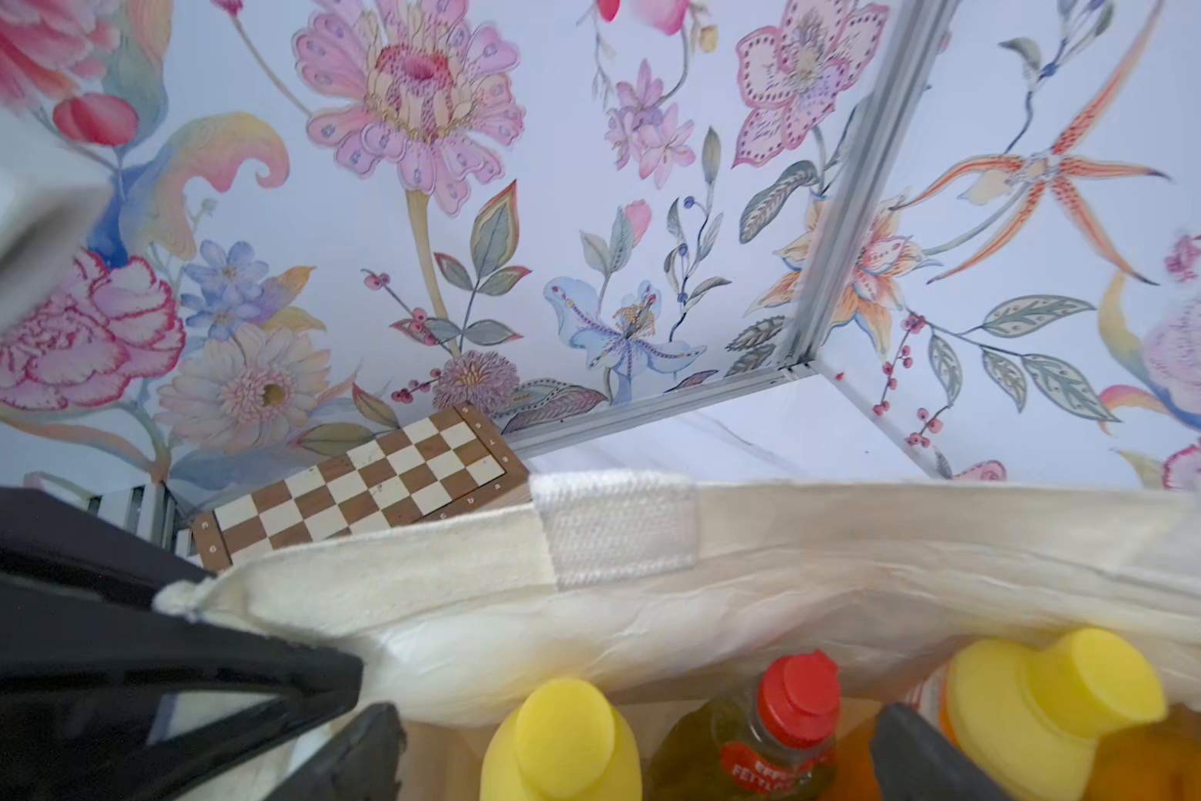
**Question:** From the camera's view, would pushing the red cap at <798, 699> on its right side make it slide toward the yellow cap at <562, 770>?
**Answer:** yes

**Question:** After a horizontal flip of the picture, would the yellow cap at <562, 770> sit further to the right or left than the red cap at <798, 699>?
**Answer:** right

